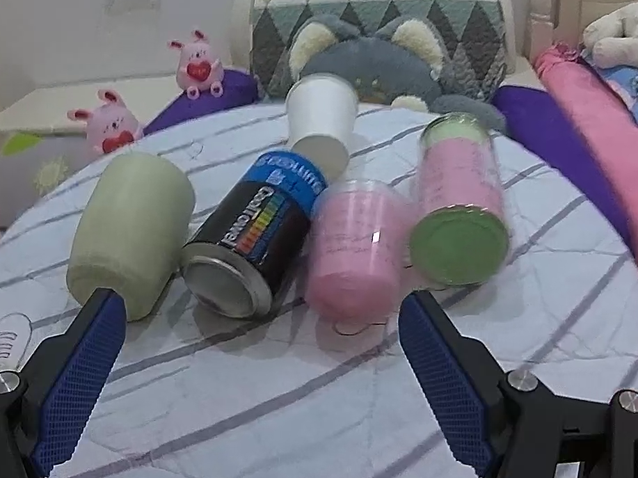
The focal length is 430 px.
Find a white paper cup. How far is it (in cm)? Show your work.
Pixel: (322, 122)
Opposite edges: (287, 121), (353, 132)
Size in pixels = sqrt((353 - 287)^2 + (132 - 121)^2) = 67 px
Physical size ≈ 6.0 cm
Distance = focal length * physical size / size in pixels = 430 * 6.0 / 67 = 38.5 cm
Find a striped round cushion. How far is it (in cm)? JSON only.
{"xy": [268, 439], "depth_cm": 18.9}
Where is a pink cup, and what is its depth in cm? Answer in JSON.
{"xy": [355, 255], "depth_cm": 22.7}
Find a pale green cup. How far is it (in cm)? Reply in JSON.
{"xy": [129, 234], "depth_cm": 25.8}
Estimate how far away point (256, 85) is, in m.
1.090
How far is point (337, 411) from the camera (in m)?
0.198
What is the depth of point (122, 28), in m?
1.410
